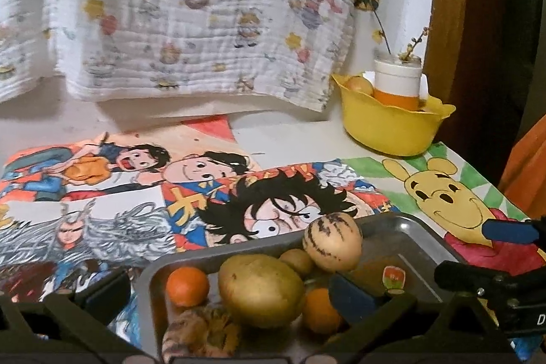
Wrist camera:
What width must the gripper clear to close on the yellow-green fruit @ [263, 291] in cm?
5.8 centimetres
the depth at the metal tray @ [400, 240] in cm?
29.8 centimetres
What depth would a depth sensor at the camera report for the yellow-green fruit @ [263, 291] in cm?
19.5 centimetres
